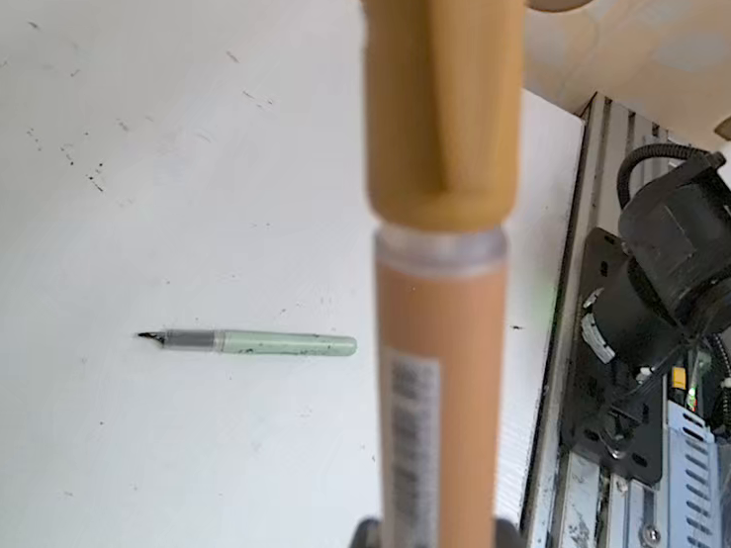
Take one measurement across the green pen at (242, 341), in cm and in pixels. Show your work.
Physical size ~ 12.1 cm
Endpoints: (144, 339), (356, 345)
Apparent size = sqrt((356 - 144)**2 + (345 - 339)**2) = 212 px
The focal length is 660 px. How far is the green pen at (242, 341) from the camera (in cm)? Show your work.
Distance from the camera = focal length * physical size / apparent size = 660 * 12.1 / 212 = 37.7 cm
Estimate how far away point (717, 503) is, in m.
0.436
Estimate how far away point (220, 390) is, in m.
0.368
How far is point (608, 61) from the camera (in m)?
0.721
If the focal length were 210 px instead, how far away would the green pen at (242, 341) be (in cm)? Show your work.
Distance from the camera = focal length * physical size / apparent size = 210 * 12.1 / 212 = 12.0 cm
